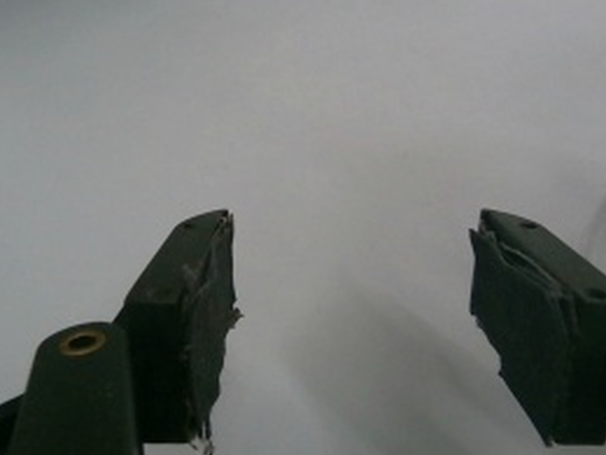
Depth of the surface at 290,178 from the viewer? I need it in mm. about 160 millimeters
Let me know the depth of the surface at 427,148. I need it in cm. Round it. about 16 centimeters
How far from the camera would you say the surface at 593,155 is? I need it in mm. about 158 millimeters
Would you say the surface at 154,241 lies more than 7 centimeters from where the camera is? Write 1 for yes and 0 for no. 1
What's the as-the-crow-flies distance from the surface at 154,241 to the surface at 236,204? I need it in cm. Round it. about 3 centimeters
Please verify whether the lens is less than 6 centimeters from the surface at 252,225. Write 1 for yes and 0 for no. 0
